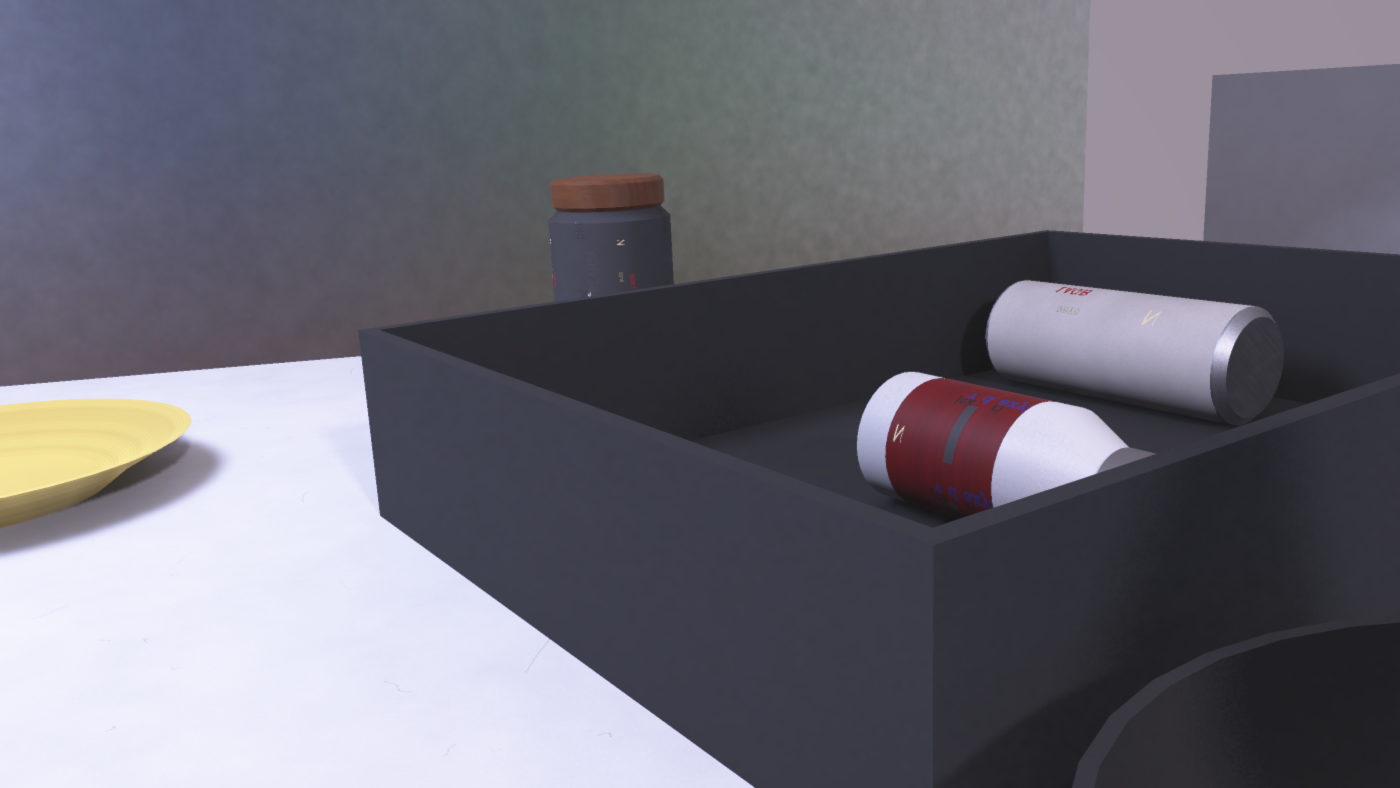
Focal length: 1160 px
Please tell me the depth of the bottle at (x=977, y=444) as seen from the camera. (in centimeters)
38.3 centimetres

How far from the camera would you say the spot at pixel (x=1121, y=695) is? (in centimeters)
24.4 centimetres

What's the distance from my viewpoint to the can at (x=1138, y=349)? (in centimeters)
52.7 centimetres

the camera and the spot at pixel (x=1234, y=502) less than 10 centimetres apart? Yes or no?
No

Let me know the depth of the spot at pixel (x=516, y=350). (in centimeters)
47.7 centimetres

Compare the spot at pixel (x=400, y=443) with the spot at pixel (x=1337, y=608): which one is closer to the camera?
The spot at pixel (x=1337, y=608)

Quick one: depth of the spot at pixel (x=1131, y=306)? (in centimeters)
54.0 centimetres

